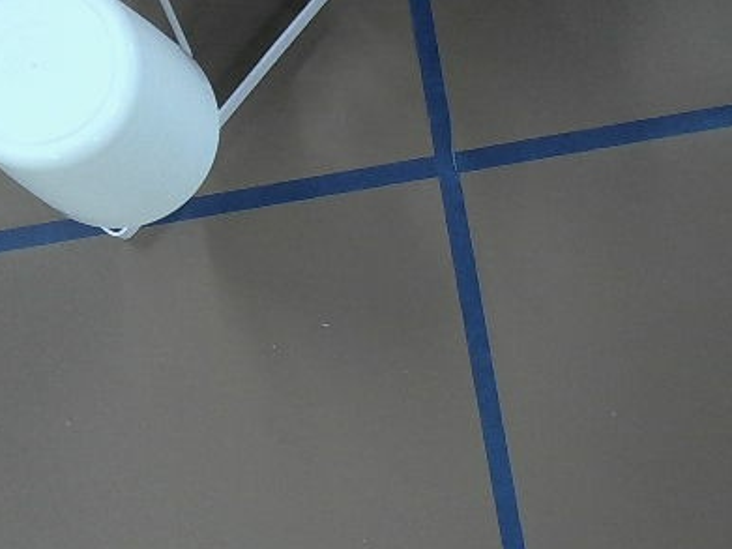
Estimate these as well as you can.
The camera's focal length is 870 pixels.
depth to pixel [626, 293] ... 39.7 cm.
distance between pixel [240, 2] and pixel [94, 315] ... 16.0 cm.
pixel [94, 315] depth (from camera) ... 39.9 cm.
est. distance pixel [23, 21] to pixel [712, 103] ... 29.9 cm.
pixel [240, 2] depth from viewpoint ... 40.8 cm.
